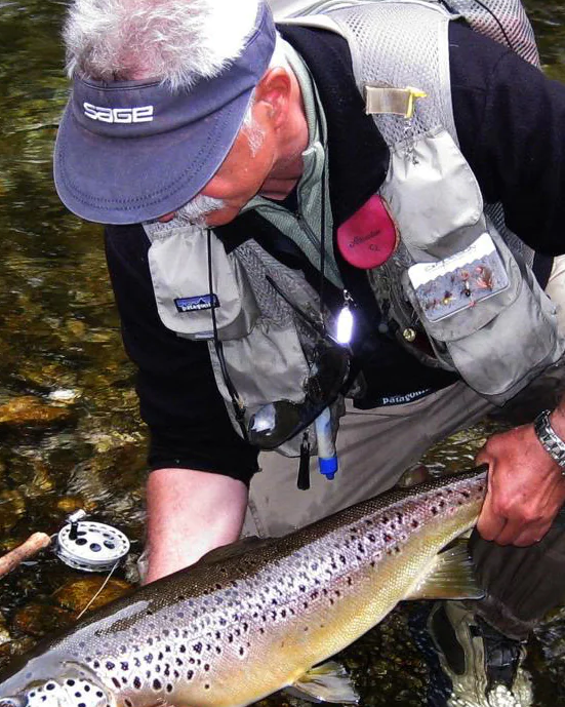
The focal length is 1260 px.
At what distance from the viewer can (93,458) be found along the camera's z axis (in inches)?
158

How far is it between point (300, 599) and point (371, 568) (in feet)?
0.60

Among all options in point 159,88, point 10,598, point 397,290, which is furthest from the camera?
point 10,598

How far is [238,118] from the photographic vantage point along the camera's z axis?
2.40m

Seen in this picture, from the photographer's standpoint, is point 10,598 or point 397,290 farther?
point 10,598

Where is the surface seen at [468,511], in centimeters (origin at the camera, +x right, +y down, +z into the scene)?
(43, 37, 291)

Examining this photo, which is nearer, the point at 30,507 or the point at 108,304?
the point at 30,507

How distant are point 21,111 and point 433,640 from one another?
12.5 ft

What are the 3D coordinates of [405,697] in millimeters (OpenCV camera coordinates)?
(316, 882, 3225)

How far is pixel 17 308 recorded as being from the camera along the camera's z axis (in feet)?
15.5

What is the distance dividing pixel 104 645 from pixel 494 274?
115 centimetres

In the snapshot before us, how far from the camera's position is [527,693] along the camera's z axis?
3.19m

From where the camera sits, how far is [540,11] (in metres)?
7.28

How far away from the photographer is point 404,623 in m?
3.43

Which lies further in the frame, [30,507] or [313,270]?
[30,507]

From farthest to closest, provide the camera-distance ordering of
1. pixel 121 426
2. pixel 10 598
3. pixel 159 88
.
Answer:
1. pixel 121 426
2. pixel 10 598
3. pixel 159 88

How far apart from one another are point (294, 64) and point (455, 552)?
1198 mm

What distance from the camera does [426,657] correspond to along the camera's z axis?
3.31m

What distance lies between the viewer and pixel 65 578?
139 inches

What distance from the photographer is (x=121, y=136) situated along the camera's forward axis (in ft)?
7.88

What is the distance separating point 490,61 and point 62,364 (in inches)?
92.0

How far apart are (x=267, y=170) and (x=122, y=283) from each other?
58 cm

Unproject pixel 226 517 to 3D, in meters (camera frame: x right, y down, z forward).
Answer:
(-0.14, 0.40, 3.07)
